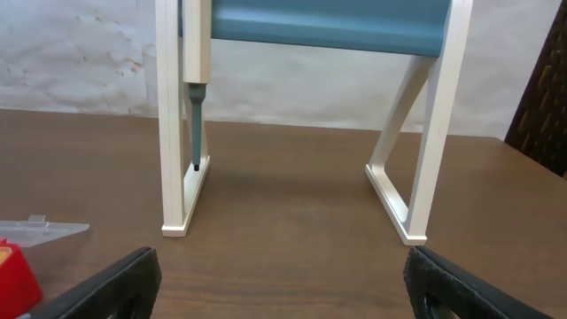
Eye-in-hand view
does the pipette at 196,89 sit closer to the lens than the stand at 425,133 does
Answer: Yes
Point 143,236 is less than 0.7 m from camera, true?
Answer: Yes
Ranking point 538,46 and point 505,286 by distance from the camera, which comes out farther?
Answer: Point 538,46
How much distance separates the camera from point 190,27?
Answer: Approx. 0.254 m
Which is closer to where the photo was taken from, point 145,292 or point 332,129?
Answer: Point 145,292
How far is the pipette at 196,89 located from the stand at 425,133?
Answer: Approx. 0.238 m
